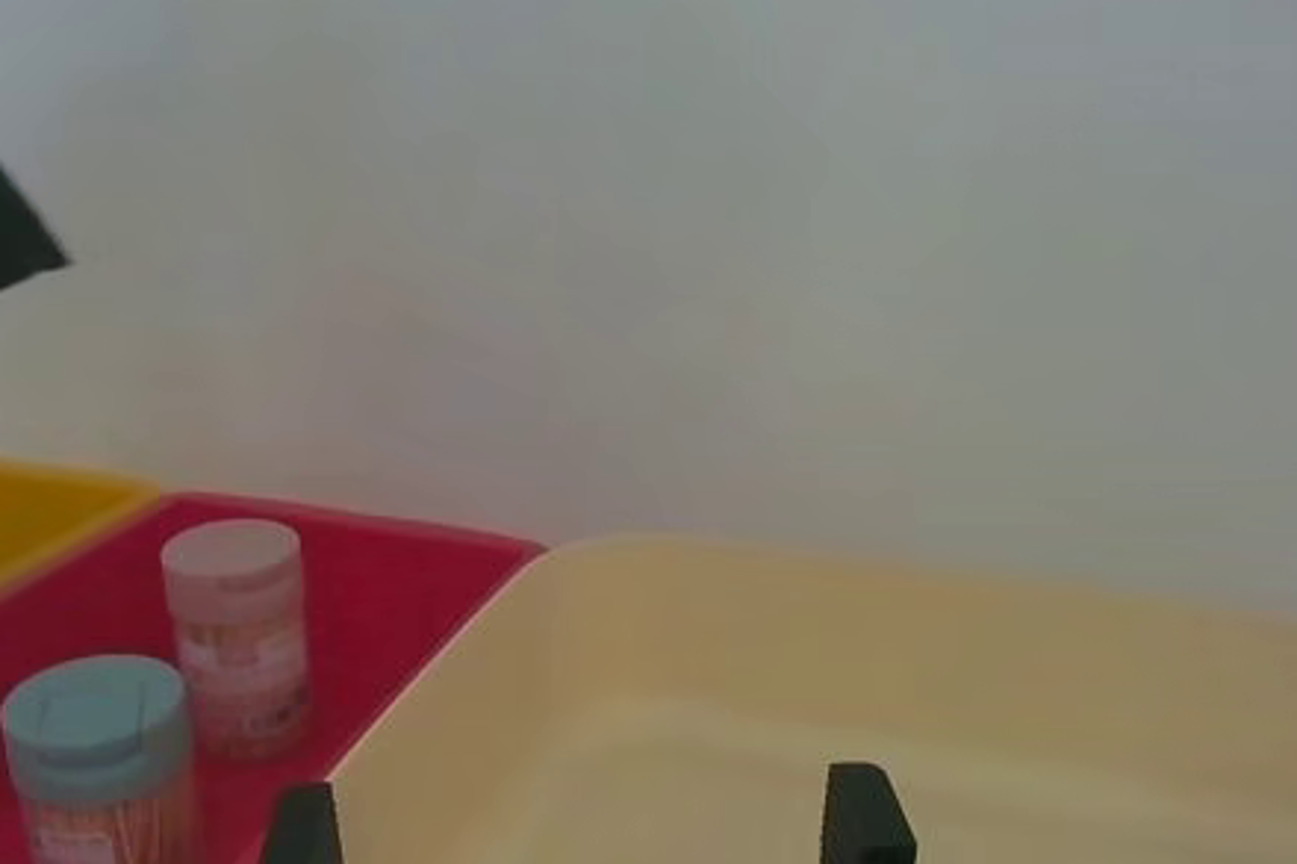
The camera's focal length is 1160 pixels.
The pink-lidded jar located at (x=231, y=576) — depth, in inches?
I'd estimate 15.6 in.
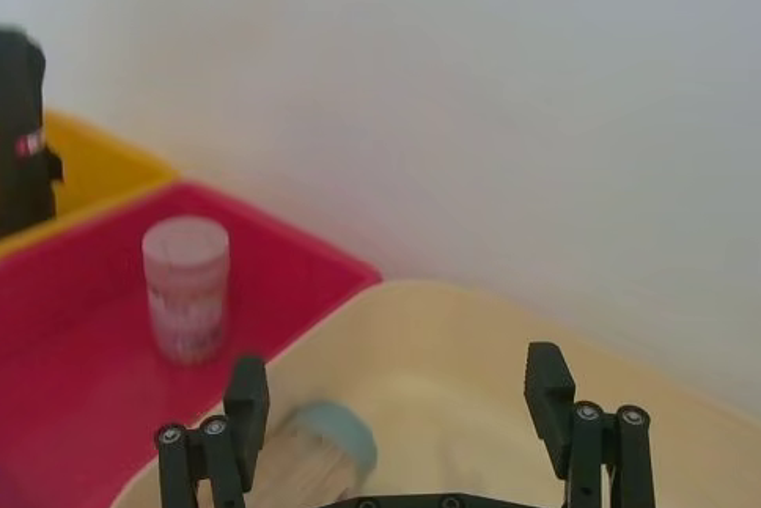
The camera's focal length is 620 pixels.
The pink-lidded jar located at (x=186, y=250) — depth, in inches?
I'd estimate 13.8 in.
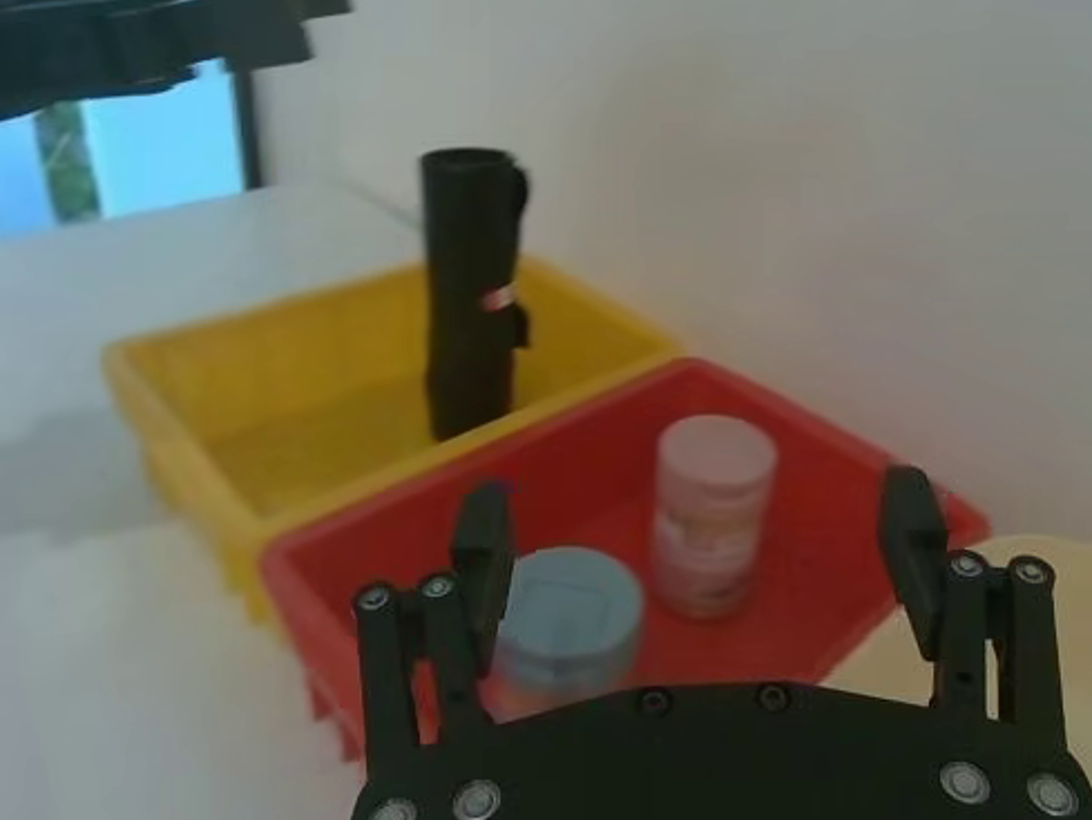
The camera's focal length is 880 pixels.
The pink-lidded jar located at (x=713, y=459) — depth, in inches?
I'd estimate 14.3 in.
